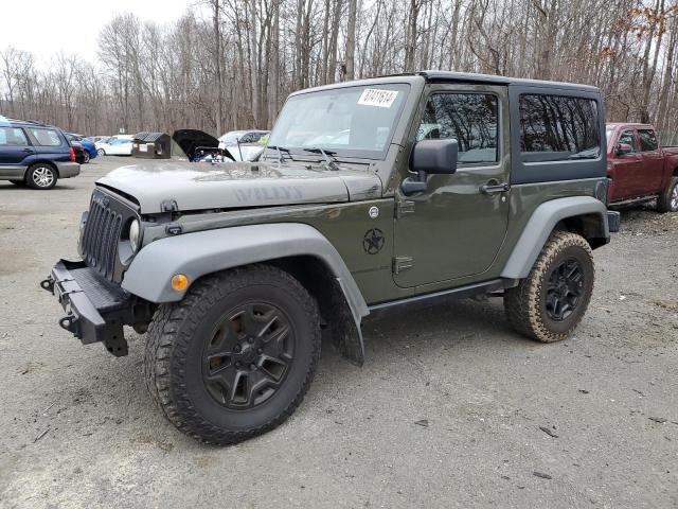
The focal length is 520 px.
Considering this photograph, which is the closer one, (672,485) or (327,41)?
(672,485)

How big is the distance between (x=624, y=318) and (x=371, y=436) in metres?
3.27

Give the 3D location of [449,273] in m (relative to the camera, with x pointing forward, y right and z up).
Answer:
(3.58, 0.77, -0.13)

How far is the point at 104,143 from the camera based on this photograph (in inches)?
1363

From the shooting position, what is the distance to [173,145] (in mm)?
7551

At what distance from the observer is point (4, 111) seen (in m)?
55.9

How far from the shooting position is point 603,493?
245 cm

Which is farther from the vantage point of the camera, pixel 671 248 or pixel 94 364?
pixel 671 248

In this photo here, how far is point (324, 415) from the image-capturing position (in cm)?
308

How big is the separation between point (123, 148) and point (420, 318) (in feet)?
108

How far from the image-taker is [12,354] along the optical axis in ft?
12.4

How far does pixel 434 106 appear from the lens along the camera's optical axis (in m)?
3.33

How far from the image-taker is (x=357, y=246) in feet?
10.1

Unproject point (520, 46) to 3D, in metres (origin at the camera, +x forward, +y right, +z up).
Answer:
(19.62, 6.92, 7.92)

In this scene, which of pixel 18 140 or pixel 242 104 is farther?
pixel 242 104

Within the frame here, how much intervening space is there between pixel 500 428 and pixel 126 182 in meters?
2.52

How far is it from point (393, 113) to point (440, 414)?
6.12 feet

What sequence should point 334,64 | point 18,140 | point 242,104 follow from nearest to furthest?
point 18,140
point 334,64
point 242,104

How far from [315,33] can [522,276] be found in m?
23.4

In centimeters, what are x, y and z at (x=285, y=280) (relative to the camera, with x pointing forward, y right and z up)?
(276, -29, -14)

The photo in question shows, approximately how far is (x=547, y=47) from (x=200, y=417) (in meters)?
15.8

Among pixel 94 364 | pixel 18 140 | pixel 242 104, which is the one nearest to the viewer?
pixel 94 364

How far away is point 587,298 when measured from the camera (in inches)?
173
